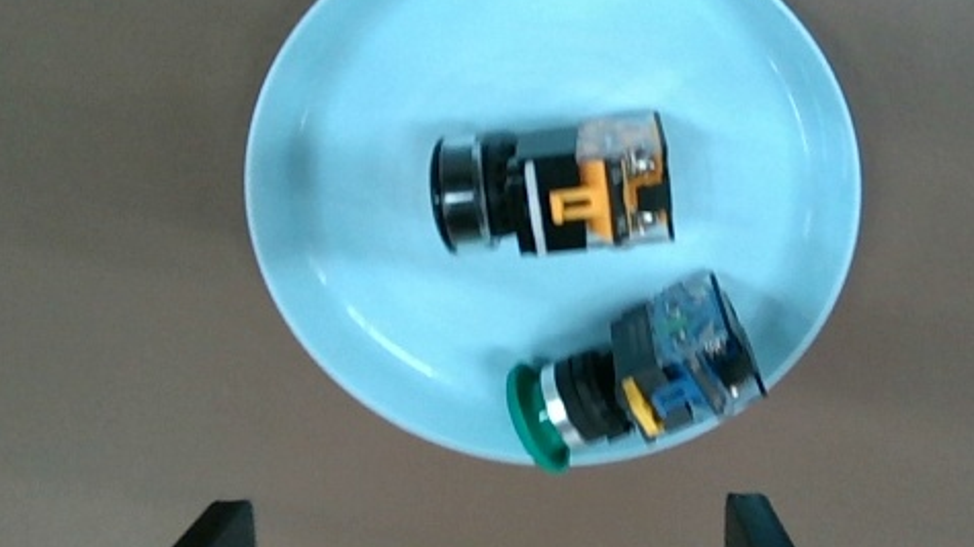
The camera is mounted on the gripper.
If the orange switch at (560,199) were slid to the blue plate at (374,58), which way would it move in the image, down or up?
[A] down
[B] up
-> B
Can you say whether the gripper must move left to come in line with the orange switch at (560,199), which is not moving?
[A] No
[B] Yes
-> A
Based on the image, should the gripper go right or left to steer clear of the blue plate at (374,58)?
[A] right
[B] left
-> A
